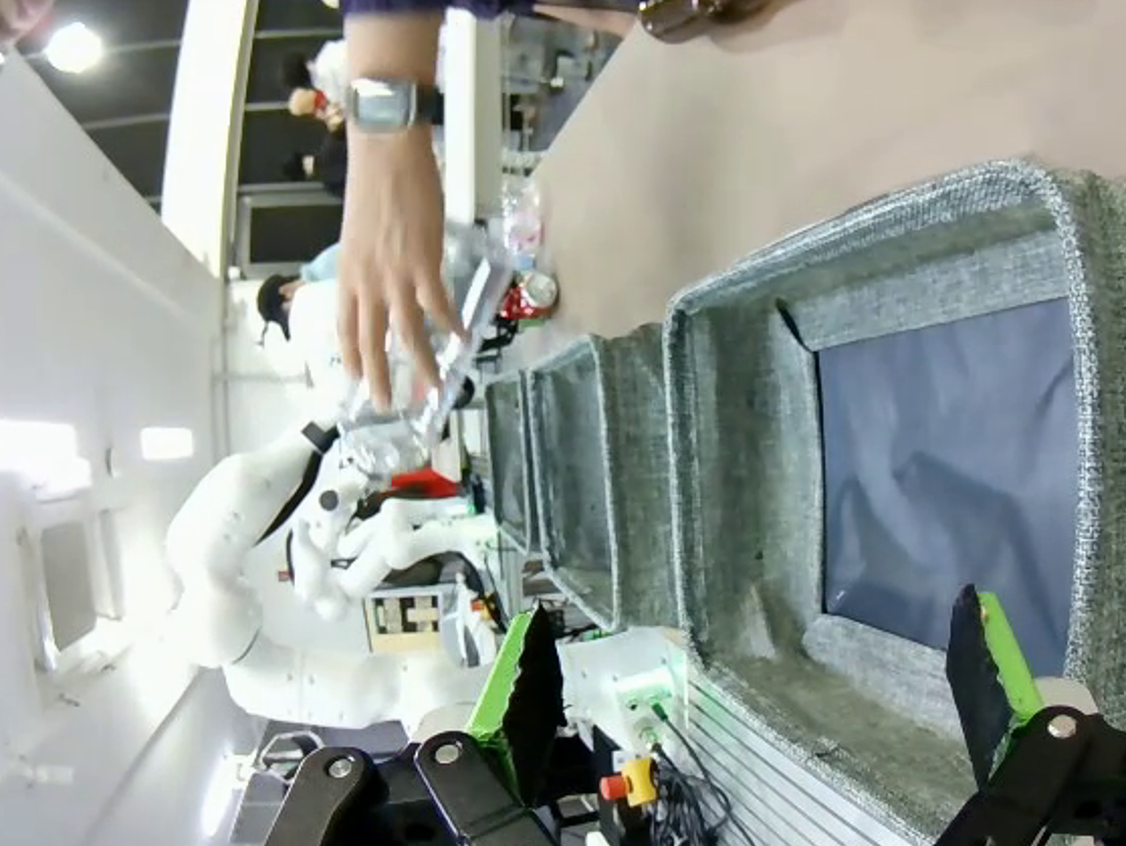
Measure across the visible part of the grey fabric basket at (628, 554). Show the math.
Real span ≈ 21.8 cm
Edges: (592, 337), (611, 631)
Apparent span = √((611 - 592)² + (631 - 337)²) = 295 px
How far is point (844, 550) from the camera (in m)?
0.388
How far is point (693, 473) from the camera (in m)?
0.419
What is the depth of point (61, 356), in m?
2.674
